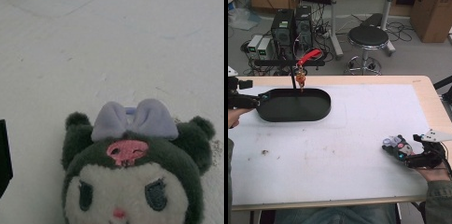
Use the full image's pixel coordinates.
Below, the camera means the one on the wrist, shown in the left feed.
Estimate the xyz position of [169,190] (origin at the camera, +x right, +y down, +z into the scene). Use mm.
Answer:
(21, 30, 96)

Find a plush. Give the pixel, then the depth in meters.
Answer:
(133, 190), 0.096 meters

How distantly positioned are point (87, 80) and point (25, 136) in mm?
70

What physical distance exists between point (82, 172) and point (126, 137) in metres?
0.028

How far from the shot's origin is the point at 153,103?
5.39 inches

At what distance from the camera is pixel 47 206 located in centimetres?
14.6

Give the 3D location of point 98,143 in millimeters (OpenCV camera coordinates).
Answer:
(-7, 15, 123)

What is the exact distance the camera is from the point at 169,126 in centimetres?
13.1

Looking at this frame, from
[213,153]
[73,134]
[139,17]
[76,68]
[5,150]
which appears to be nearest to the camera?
[5,150]

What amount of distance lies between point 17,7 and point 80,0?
0.247 feet

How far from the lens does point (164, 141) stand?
115 millimetres

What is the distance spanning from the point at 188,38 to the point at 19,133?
0.179 metres

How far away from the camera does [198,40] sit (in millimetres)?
249

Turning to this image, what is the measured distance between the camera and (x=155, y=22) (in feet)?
0.887

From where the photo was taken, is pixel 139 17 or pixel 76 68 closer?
pixel 76 68

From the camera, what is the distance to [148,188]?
0.319 feet

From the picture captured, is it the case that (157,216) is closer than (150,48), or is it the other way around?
(157,216)

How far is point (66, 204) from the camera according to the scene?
0.350ft
